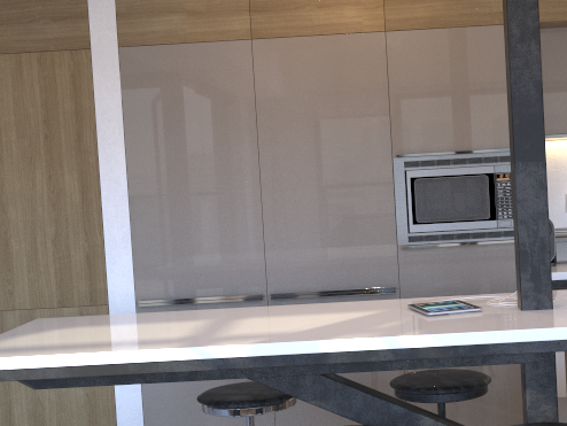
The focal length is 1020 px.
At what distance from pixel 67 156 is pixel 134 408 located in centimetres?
118

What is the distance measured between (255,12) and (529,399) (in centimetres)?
226

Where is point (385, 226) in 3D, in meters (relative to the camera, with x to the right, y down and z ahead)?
(0.46, 0.06, 4.57)

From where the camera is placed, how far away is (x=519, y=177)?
123 inches

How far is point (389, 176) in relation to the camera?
456 centimetres

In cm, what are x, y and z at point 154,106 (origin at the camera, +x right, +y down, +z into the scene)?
(-58, -48, 466)

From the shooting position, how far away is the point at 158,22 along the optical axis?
4.64 m

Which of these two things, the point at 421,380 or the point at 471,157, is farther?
the point at 471,157

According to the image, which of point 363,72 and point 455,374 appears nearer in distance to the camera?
point 455,374

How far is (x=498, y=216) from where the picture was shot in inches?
178

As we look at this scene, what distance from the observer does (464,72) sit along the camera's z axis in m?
4.51

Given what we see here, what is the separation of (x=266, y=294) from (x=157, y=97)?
1.02 metres

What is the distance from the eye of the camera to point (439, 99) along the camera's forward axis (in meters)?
4.52

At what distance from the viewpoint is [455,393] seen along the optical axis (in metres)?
3.38

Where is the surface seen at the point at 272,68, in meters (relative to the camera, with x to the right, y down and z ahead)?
(-0.05, -0.65, 4.60)

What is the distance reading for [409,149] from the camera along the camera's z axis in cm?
455

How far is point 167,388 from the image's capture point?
4.71 m

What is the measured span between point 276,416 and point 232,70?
1579 millimetres

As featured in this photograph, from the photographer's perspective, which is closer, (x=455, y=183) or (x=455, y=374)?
(x=455, y=374)

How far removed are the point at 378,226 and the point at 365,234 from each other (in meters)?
0.07

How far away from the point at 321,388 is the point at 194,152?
1734 mm
